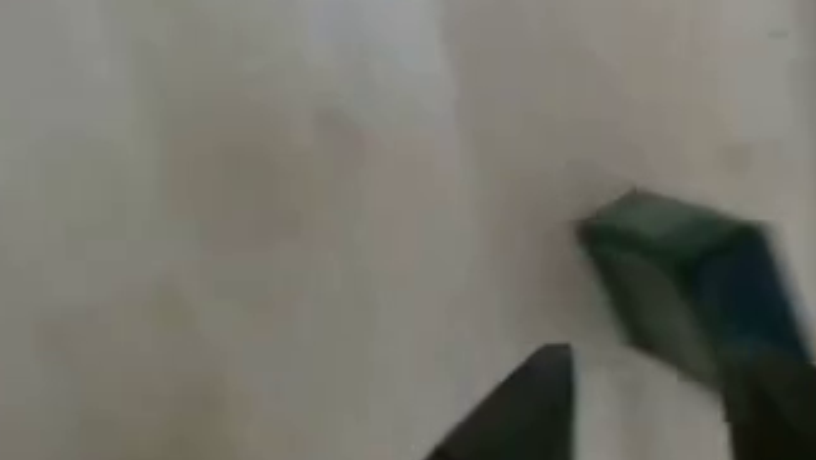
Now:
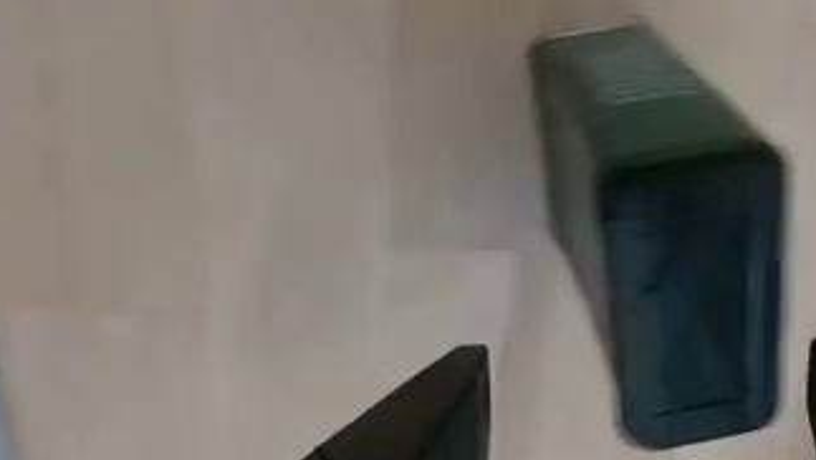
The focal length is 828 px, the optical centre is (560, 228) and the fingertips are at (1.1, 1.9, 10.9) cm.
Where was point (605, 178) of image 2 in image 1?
[681, 274]
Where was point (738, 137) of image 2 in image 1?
[740, 226]
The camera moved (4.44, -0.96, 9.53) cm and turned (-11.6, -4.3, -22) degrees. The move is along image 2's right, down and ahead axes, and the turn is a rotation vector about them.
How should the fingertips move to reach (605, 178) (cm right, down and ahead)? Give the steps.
Match in image 1: (681, 274)
Lens distortion: small
Without the rotation = (681, 274) rotated by (11.6, 4.3, 22) degrees = (750, 164)
Disparity in x = 750 − 605 = 145 px
Pixels from centre = 750 − 560 = 190 px
Depth = (focal length × move right − pixels from centre × move ahead) ÷ disparity = (828 × 4.44 − 190 × 9.53) ÷ 145 = (3676.32 − 1810.7) ÷ 145 = 1865.62 ÷ 145 = 12.9 cm
Right of the camera = (x − centre x) × depth ÷ focal length = (605 − 560) × 12.9 ÷ 828 = 0.7 cm
Down from the camera = (y − centre y) × depth ÷ focal length = (178 − 228) × 12.9 ÷ 828 = -0.8 cm
Offset = (right, down, depth) − fingertips = (0.7, -0.8, 12.9) − (1.1, 1.9, 10.9) = (-0.4, -2.7, 2.0) cm
Between the fingers? no
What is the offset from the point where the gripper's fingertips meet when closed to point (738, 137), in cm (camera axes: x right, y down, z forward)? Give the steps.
Match in image 1: (740, 226)
Lens distortion: small
Without the rotation = (740, 226) rotated by (11.6, 4.3, 22) degrees = (827, 141)
Disparity in x = 827 − 738 = 89 px
Pixels from centre = 827 − 560 = 267 px
Depth = (focal length × move right − pixels from centre × move ahead) ÷ disparity = (828 × 4.44 − 267 × 9.53) ÷ 89 = (3676.32 − 2544.51) ÷ 89 = 1131.81 ÷ 89 = 12.7 cm
Right of the camera = (x − centre x) × depth ÷ focal length = (738 − 560) × 12.7 ÷ 828 = 2.7 cm
Down from the camera = (y − centre y) × depth ÷ focal length = (137 − 228) × 12.7 ÷ 828 = -1.4 cm
Offset = (right, down, depth) − fingertips = (2.7, -1.4, 12.7) − (1.1, 1.9, 10.9) = (1.6, -3.3, 1.8) cm
Between the fingers? no
